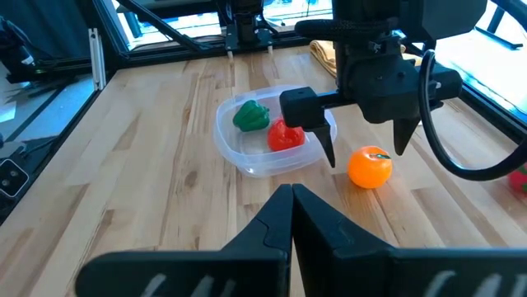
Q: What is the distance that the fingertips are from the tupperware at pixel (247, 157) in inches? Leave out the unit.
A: 10.2
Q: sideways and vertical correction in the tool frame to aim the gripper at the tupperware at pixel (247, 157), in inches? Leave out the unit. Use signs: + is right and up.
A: -1.5, -3.2
